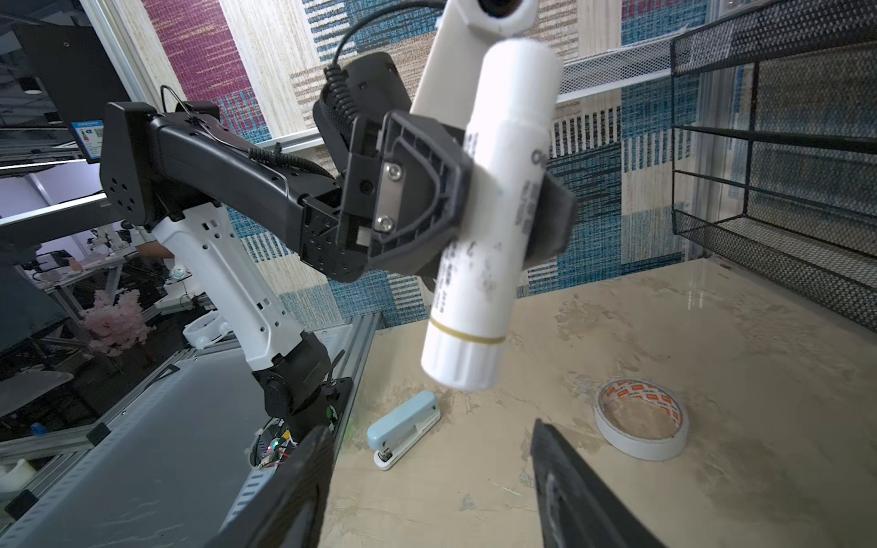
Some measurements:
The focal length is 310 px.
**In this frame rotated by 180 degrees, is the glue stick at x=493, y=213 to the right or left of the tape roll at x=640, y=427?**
Right.

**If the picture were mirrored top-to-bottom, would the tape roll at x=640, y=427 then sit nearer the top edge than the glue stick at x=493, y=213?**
Yes.

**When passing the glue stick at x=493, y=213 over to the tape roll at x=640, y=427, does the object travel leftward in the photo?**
No.

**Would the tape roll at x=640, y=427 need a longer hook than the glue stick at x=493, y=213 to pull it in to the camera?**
Yes.

